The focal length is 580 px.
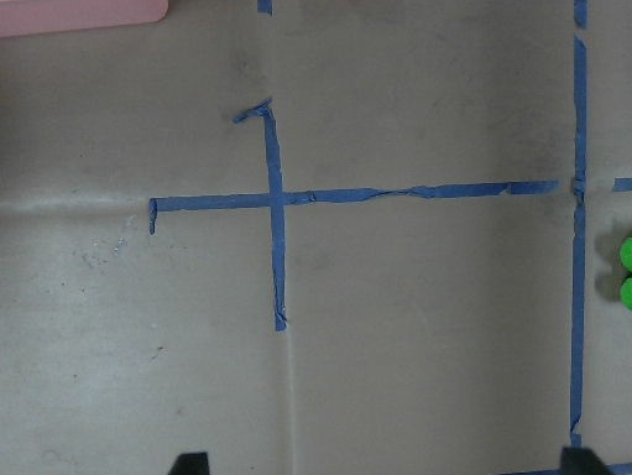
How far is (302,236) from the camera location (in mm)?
441

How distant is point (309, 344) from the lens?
17.68 inches

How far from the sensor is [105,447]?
0.450 metres

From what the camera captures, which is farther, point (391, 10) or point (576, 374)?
point (576, 374)

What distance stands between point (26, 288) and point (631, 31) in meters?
0.499

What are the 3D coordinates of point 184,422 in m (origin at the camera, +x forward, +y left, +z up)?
(0.451, 0.103, -0.145)

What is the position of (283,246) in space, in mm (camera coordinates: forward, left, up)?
(441, 24, -7)

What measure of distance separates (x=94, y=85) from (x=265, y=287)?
192 millimetres

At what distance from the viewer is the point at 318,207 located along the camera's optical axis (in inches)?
17.30

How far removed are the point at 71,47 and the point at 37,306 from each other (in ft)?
0.627

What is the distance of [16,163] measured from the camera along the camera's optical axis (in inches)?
16.87

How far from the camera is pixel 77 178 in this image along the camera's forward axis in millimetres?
431

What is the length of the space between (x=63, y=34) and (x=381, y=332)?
1.051 feet

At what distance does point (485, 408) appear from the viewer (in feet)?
1.508

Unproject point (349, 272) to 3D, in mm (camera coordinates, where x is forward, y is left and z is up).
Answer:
(445, -26, -27)

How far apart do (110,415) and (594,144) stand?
1.415 feet

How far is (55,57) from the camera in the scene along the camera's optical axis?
1.386ft

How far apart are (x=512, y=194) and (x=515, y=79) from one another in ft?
0.286

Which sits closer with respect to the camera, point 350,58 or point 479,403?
point 350,58

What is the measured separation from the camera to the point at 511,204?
1.461ft
